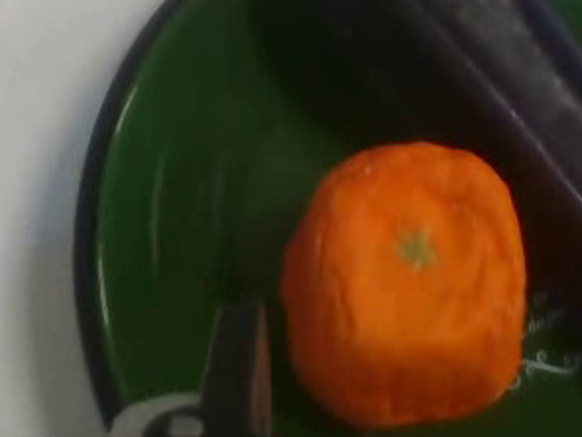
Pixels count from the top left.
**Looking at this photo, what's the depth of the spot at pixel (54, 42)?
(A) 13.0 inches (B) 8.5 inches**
(A)

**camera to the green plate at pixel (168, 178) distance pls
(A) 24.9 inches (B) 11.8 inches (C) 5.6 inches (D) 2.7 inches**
(B)

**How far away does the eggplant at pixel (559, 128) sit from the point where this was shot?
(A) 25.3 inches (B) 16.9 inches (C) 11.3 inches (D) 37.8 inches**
(C)

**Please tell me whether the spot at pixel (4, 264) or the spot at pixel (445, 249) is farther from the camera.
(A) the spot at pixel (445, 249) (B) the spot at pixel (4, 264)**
(B)

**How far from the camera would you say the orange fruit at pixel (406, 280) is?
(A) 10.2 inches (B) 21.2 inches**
(A)

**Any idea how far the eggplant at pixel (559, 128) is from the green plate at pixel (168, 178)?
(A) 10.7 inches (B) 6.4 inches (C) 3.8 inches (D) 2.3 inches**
(C)

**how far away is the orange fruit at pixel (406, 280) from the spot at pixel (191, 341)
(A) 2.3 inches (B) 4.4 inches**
(A)

